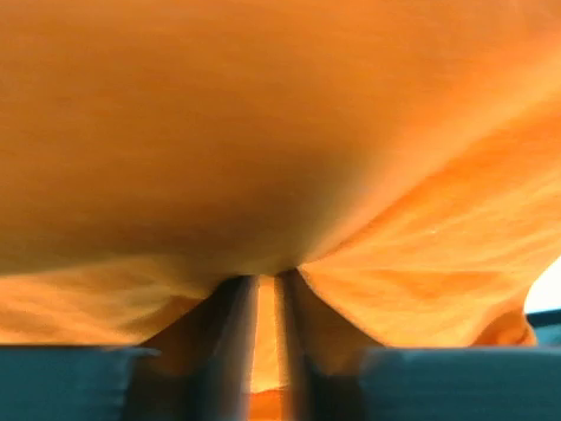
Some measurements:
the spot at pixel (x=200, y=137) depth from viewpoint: 4 inches
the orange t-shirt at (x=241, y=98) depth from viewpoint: 4 inches
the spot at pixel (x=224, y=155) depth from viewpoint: 4 inches
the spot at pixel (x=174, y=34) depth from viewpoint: 3 inches
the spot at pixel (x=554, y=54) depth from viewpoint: 4 inches
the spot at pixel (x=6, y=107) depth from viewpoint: 3 inches
